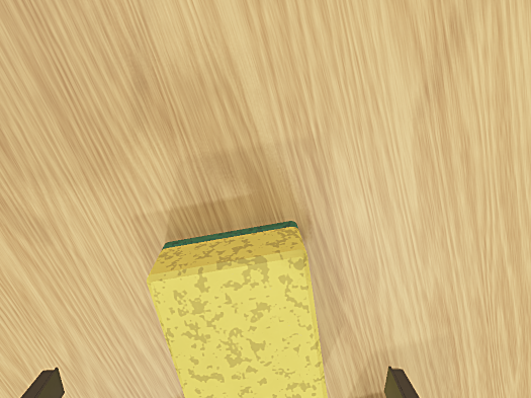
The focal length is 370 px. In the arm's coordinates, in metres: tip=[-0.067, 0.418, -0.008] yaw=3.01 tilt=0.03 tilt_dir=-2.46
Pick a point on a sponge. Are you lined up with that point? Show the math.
Sponge: at (243, 333)
Spot straight below the gripper: (229, 323)
Offset right in the picture: about 0.005 m
Offset up in the picture: about -0.005 m
Picture right, in the arm's axes = (cos(yaw), sin(yaw)) = (cos(3.01), sin(3.01)) = (-0.991, 0.131)
Picture up, in the arm's axes = (-sin(yaw), cos(yaw)) = (-0.131, -0.991)
Move = offset right * picture right + offset up * picture up = 0.005 * (-0.991, 0.131) + (-0.005) * (-0.131, -0.991) = (-0.004, 0.006) m
New position = tip + move = (-0.067, 0.418) + (-0.004, 0.006) = (-0.071, 0.424) m
Length of the move = sqrt((-0.004)^2 + 0.006^2) = 0.007 m
Lined up (within 0.02 m)? 0.007 < 0.02, so yes
